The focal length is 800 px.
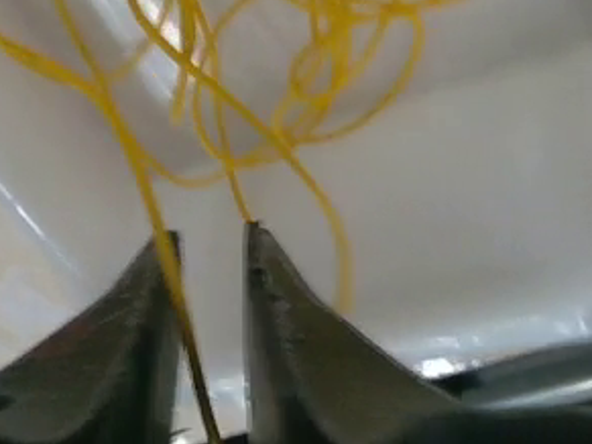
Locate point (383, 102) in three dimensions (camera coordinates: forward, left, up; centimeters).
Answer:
(20.8, -2.3, 3.1)

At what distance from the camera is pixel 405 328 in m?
0.161

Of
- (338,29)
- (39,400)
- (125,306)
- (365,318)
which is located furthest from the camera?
(338,29)

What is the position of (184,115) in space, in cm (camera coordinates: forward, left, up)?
(22.1, 3.2, 3.0)

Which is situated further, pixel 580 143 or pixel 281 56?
pixel 281 56

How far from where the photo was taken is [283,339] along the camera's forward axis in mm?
93

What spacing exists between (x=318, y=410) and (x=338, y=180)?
0.145 metres

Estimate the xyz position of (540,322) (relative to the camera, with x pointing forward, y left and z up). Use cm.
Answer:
(15.2, -4.4, -1.8)

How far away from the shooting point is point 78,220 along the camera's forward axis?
8.23 inches

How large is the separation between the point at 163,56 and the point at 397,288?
0.089 meters

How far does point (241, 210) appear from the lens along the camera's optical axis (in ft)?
0.716

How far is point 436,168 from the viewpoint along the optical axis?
19.9cm

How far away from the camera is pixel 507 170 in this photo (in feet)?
0.602

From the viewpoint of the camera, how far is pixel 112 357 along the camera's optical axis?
8.6cm

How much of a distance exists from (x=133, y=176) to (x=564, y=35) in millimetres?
124

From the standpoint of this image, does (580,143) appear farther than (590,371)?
No

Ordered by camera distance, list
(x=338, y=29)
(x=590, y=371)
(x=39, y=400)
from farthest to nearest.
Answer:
(x=590, y=371)
(x=338, y=29)
(x=39, y=400)

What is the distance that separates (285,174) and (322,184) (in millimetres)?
12

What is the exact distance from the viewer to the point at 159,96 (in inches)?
8.59

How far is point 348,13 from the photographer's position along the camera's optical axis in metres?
0.191

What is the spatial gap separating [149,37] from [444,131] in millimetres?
81

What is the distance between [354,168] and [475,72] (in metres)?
0.040
